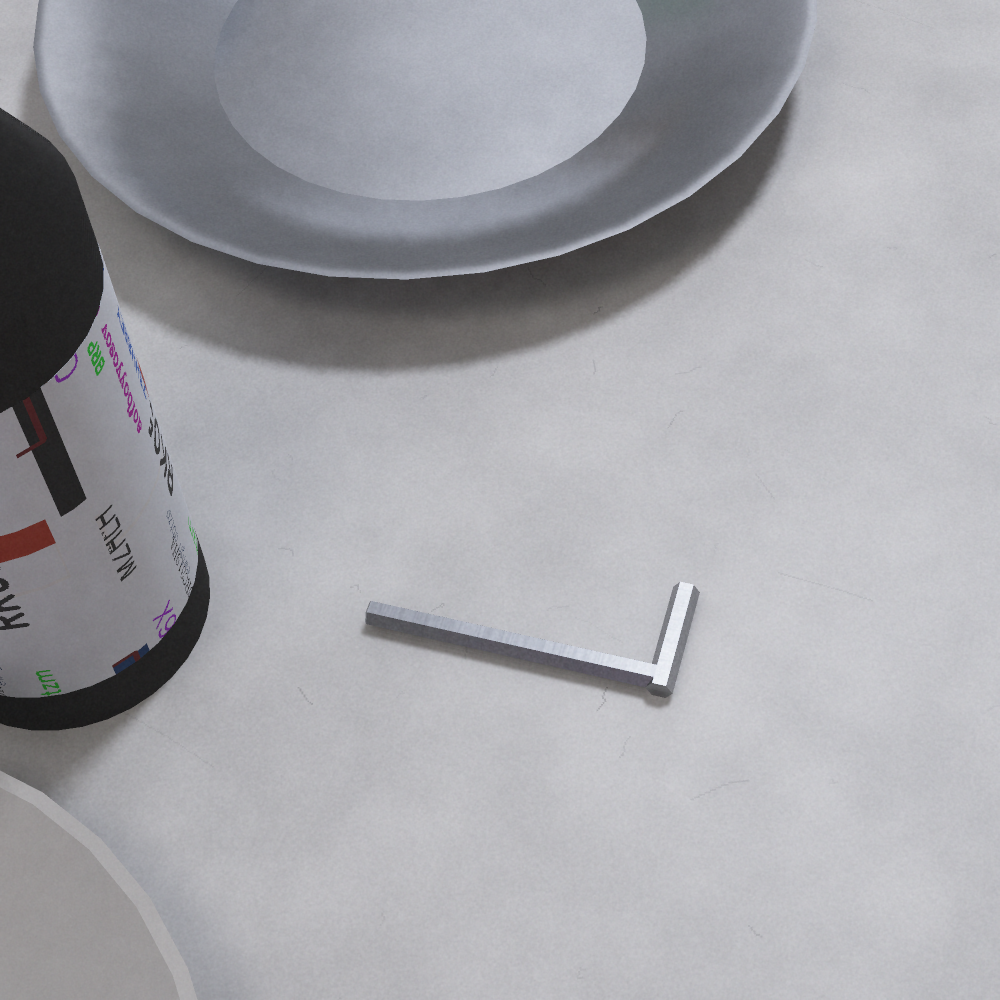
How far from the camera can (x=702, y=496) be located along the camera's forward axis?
1.375ft

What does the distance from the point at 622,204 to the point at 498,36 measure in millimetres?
91

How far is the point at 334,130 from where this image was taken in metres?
0.492

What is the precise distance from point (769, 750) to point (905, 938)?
0.048 metres

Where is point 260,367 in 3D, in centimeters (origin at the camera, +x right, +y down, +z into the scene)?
(-6.0, -3.3, 44.9)

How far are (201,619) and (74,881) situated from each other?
74mm

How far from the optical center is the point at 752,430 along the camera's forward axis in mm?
429

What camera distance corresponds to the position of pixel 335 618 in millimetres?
405

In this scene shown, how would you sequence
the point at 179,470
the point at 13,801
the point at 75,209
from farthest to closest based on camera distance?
the point at 179,470 → the point at 13,801 → the point at 75,209

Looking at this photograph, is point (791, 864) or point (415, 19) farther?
point (415, 19)

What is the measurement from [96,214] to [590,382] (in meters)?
0.146

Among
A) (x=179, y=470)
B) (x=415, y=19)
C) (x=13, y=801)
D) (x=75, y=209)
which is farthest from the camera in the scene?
(x=415, y=19)

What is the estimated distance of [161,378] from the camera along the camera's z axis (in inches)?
17.67

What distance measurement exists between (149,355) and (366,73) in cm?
11.1

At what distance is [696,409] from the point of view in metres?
0.434

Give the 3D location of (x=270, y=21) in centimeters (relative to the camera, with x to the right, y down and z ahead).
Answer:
(-6.7, -13.9, 52.0)

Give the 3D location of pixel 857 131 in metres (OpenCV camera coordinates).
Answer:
(0.097, -0.100, 0.486)

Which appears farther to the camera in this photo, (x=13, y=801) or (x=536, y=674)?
(x=536, y=674)

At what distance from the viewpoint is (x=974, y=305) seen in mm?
448

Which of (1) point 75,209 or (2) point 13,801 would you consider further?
(2) point 13,801

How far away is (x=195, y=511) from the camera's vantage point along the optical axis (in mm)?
424

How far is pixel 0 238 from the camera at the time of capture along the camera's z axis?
11.60 inches

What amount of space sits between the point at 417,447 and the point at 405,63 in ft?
0.438
